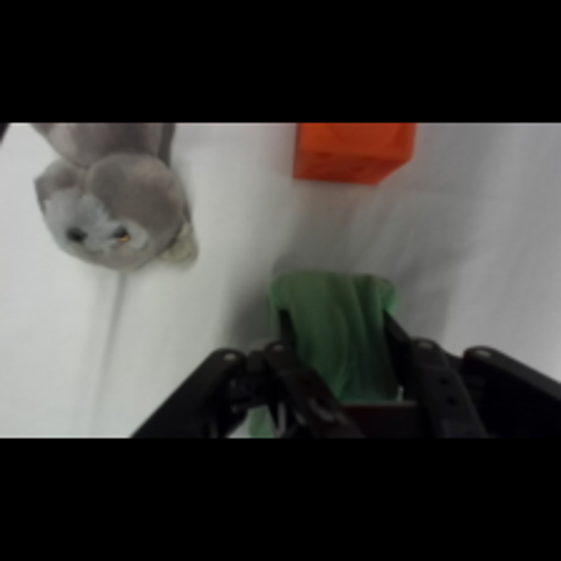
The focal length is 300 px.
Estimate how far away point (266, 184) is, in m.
0.201
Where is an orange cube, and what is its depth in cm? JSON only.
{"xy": [341, 154], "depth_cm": 15.0}
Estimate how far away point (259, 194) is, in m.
0.201
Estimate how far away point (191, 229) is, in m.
0.193
